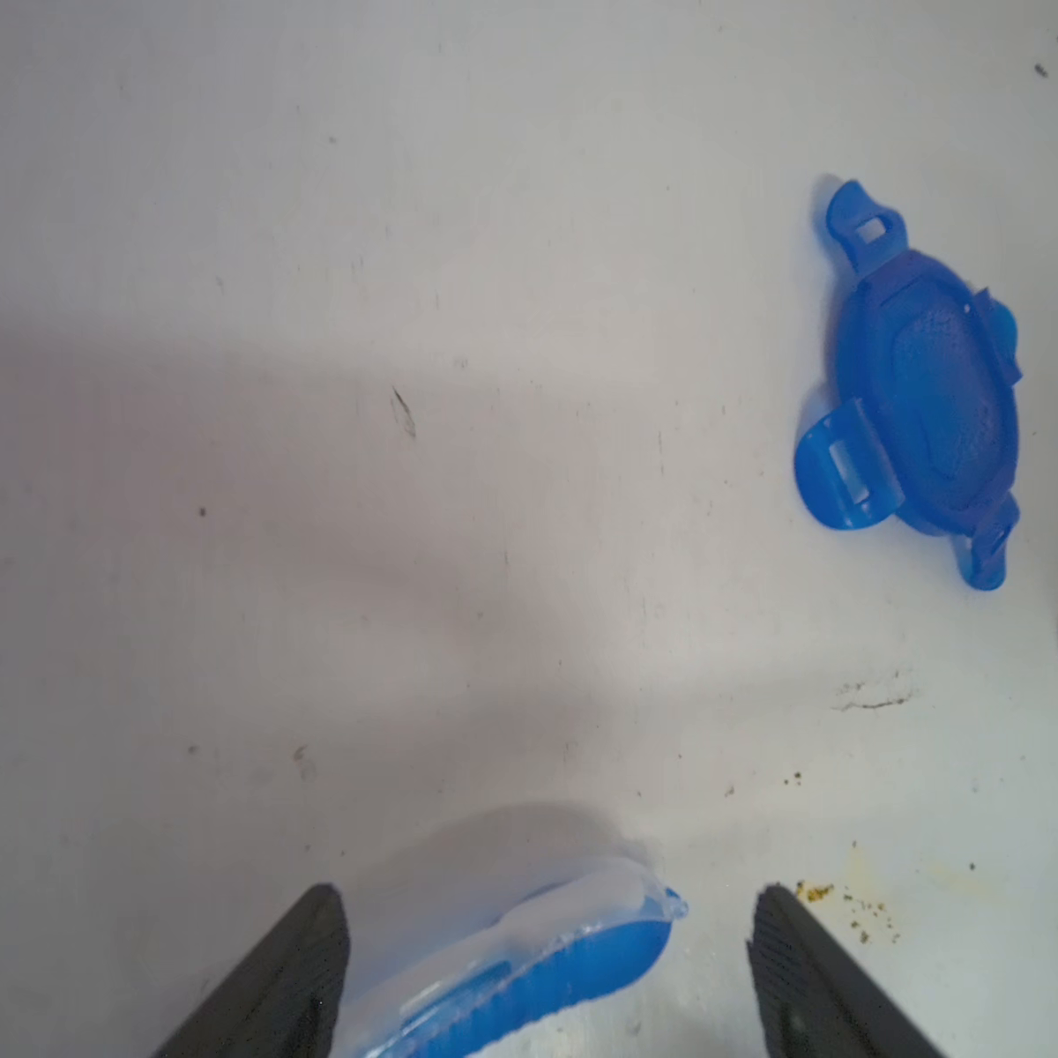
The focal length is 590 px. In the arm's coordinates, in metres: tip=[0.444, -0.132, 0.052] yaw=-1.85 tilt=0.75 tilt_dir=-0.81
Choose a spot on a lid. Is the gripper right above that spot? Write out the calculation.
Lid: at (913, 450)
Spot straight below the gripper: (455, 848)
Gap right in the picture ≈ 0.141 m
Gap up in the picture ≈ 0.098 m
Picture right, in the arm's axes = (cos(yaw), sin(yaw)) = (cos(-1.85), sin(-1.85)) = (-0.276, -0.961)
Picture up, in the arm's axes = (-sin(yaw), cos(yaw)) = (0.961, -0.276)
Move = gap right × picture right + gap up × picture up = 0.141 × (-0.276, -0.961) + 0.098 × (0.961, -0.276) = (0.055, -0.163) m
New position = tip + move = (0.444, -0.132) + (0.055, -0.163) = (0.499, -0.295) m
Length of the move = √(0.055² + (-0.163)²) = 0.172 m
Lined up (within 0.02 m)? 0.172 ≥ 0.02, so no
